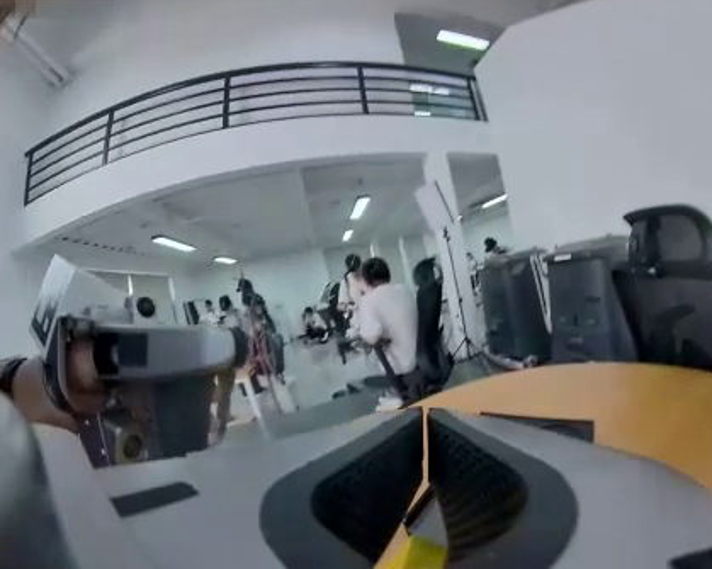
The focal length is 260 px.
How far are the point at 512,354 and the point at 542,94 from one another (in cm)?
268.7

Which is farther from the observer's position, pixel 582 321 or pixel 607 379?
pixel 582 321

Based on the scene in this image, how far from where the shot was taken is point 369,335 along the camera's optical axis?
1.62 m

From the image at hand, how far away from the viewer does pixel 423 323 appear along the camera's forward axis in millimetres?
1669

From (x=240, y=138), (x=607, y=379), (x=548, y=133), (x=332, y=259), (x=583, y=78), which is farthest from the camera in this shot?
(x=332, y=259)

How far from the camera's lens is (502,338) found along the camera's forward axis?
87.52 inches

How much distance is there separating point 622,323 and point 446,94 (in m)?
3.40

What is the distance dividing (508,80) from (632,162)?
1.80 meters

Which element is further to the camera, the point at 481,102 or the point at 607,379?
the point at 481,102

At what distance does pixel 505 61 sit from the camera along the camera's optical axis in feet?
6.84

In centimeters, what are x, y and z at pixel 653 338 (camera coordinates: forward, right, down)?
(47.7, 96.1, 18.6)

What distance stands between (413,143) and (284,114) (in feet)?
4.98

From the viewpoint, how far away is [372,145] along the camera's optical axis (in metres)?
2.65

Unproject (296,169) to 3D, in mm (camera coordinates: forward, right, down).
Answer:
(2818, -702, -1282)

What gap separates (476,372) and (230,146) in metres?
3.40

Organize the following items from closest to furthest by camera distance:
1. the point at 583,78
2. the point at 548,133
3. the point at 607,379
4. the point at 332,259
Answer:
the point at 607,379 < the point at 583,78 < the point at 548,133 < the point at 332,259

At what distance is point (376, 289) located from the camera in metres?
1.76

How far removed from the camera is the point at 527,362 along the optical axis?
196.2 cm

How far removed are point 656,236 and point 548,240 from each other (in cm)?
225.1

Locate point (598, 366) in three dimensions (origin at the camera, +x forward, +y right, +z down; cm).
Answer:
(50.2, 67.9, 24.2)

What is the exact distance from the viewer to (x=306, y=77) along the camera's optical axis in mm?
2704

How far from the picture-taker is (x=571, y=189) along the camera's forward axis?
176.3cm
